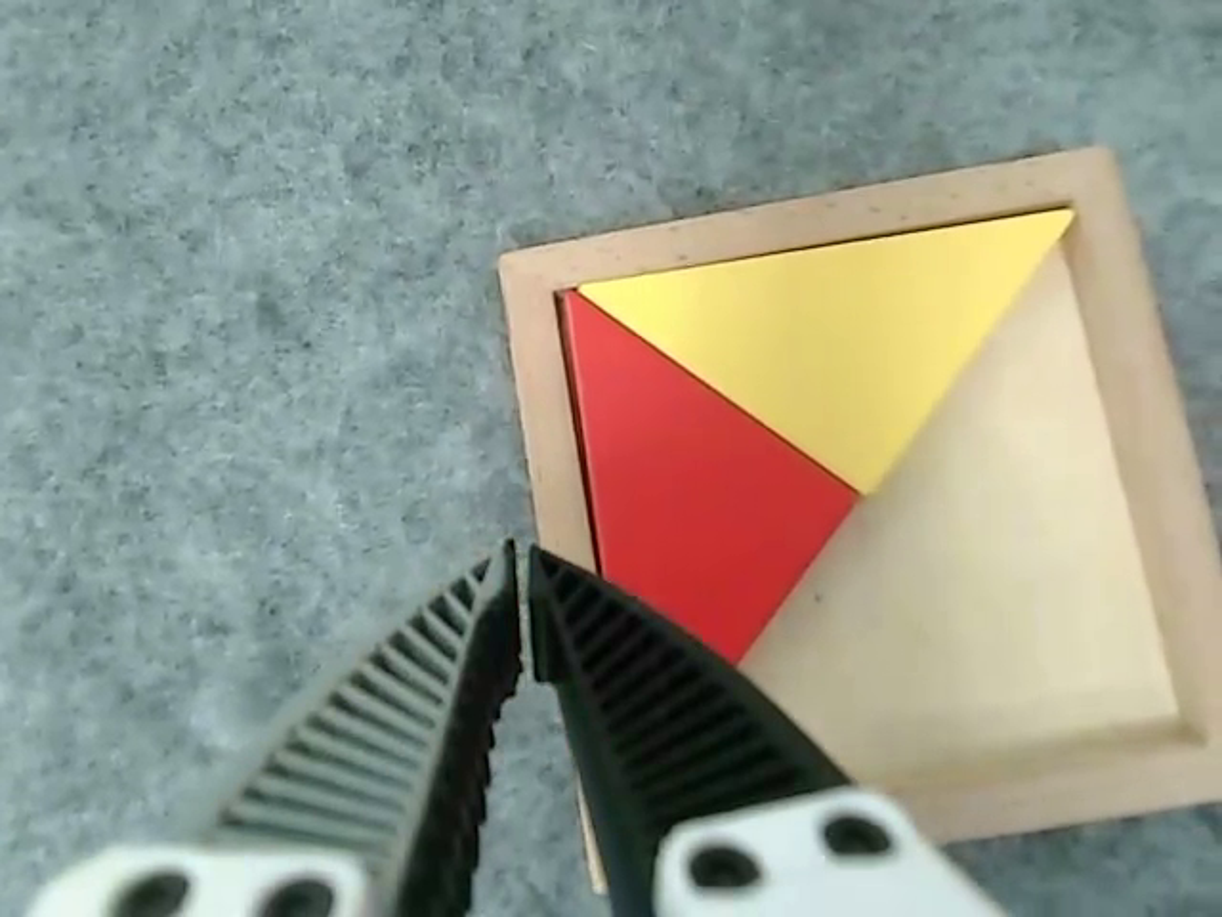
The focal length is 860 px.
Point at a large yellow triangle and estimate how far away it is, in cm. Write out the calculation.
Location: (839, 342)
Edges: (824, 247), (862, 491)
Apparent size = √((862 - 824)² + (491 - 247)²) = 247 px
Physical size ≈ 4.7 cm
Depth = focal length × physical size / apparent size = 860 × 4.7 / 247 = 16.4 cm
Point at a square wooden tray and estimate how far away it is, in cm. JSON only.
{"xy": [1129, 438], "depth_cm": 16.4}
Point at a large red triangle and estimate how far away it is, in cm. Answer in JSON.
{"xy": [695, 486], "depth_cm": 16.1}
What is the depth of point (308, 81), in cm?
18.9
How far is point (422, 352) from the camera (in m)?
0.18
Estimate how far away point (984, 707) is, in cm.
16.1
